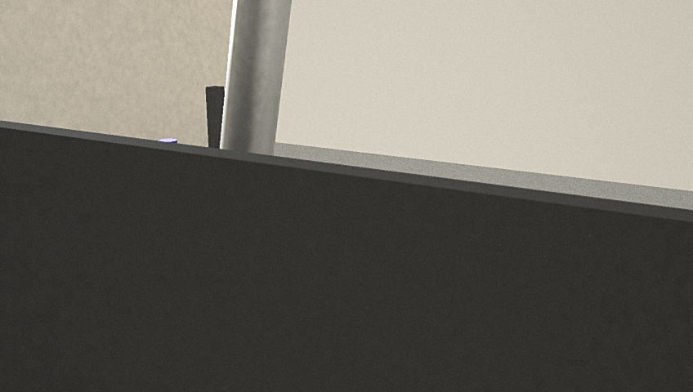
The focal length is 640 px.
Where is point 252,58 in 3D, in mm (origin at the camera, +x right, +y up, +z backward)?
(-91, 133, -619)

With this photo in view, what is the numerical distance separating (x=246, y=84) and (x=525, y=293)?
40.0cm

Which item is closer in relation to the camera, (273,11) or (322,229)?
(322,229)

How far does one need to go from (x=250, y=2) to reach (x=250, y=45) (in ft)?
0.128

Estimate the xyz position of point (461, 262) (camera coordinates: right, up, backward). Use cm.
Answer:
(5.7, -3.3, -31.9)

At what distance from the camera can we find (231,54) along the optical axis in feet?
2.066

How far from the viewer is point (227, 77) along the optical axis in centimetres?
64.1

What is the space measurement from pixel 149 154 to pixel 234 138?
0.785 feet

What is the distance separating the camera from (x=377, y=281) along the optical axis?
0.345 metres

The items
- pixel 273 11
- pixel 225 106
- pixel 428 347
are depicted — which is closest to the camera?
pixel 428 347

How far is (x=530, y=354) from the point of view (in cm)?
31.2

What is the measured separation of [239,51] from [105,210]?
0.800 feet

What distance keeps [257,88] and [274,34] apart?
0.177 feet

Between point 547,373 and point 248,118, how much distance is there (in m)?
0.412

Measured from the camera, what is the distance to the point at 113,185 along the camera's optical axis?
1.407 ft

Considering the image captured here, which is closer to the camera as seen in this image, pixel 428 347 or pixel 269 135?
pixel 428 347

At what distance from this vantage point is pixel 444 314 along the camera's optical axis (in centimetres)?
33.0

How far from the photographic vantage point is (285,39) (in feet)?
2.079

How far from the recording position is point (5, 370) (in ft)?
1.799

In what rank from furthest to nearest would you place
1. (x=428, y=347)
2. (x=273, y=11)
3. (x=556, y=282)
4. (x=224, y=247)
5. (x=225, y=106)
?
(x=225, y=106) → (x=273, y=11) → (x=224, y=247) → (x=428, y=347) → (x=556, y=282)

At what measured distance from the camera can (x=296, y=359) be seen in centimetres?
38.6

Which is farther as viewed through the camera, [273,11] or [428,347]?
[273,11]

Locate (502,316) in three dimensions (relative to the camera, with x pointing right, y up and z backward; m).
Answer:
(0.076, -0.059, -0.315)
